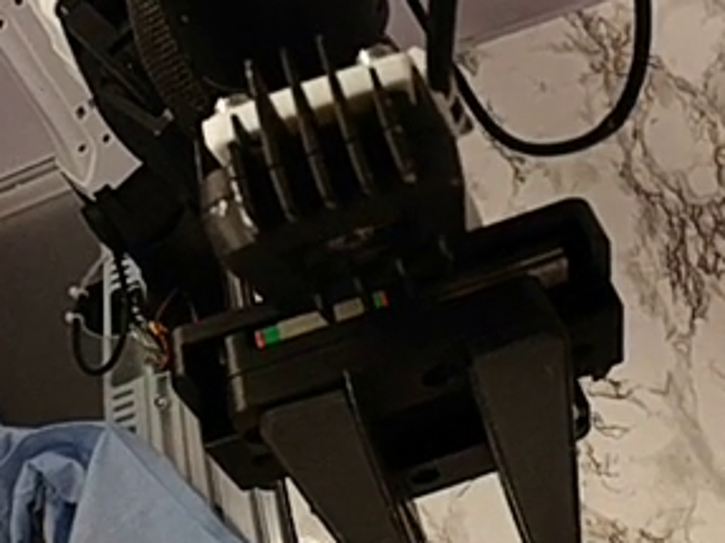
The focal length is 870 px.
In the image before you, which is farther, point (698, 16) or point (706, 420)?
point (698, 16)

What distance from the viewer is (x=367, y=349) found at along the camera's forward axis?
7.01 inches

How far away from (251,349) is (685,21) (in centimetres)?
68.0

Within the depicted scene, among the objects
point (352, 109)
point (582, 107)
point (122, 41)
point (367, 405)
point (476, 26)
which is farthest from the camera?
point (476, 26)

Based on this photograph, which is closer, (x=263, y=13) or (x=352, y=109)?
(x=352, y=109)

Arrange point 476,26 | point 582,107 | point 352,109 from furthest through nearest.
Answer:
point 476,26, point 582,107, point 352,109

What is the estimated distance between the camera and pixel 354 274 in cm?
16.6

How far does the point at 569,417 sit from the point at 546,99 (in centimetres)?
59.7

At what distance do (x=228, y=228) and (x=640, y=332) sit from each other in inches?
19.56

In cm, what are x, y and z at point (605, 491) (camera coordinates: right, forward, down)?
(14.4, 50.9, 13.7)

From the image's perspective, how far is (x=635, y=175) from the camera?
645mm

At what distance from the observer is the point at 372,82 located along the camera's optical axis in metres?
0.117

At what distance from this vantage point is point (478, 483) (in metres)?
0.535

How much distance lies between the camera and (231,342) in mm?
186

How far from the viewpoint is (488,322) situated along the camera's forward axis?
0.577 feet

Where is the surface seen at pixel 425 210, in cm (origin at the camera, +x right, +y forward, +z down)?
(1.0, 13.1, -0.9)

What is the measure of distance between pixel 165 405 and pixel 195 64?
0.496 m

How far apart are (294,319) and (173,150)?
0.114 m

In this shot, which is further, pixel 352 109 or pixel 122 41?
pixel 122 41

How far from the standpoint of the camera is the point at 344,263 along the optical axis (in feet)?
0.476

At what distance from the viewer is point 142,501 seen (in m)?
0.533

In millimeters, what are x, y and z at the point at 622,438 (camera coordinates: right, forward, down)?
(160, 525, 107)

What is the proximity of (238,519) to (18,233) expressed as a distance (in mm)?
412
